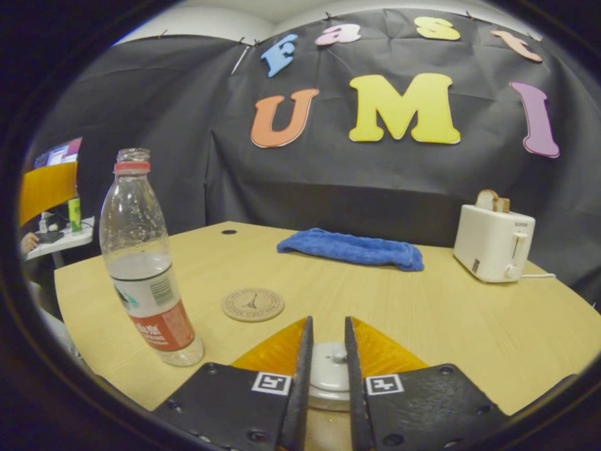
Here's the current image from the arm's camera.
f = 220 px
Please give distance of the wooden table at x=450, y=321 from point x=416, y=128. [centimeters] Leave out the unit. 59.6
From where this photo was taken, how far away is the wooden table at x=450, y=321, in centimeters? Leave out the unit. 21.1
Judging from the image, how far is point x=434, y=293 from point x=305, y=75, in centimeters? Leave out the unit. 102.4
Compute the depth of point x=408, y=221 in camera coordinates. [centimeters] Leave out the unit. 57.5
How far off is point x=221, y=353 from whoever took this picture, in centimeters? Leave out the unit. 18.1
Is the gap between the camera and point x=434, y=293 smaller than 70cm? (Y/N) Y
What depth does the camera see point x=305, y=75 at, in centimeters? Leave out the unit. 71.6
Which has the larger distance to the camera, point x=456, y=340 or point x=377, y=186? point x=377, y=186
